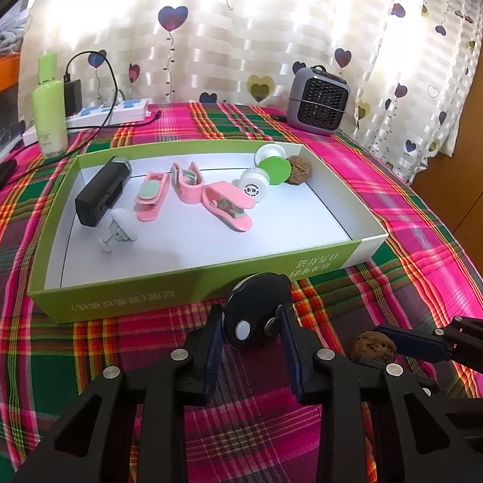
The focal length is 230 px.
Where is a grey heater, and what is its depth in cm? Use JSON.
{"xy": [318, 99], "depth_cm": 34.3}
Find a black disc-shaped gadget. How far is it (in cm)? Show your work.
Pixel: (250, 307)
Endpoints: (238, 349), (271, 273)
Size in pixels = √((271 − 238)² + (349 − 273)²) = 83 px
Physical size ≈ 4.2 cm
Distance from the camera = focal length × physical size / size in pixels = 230 × 4.2 / 83 = 11.6 cm
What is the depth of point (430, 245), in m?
0.234
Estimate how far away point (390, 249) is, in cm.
20.1
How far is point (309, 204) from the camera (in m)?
0.218
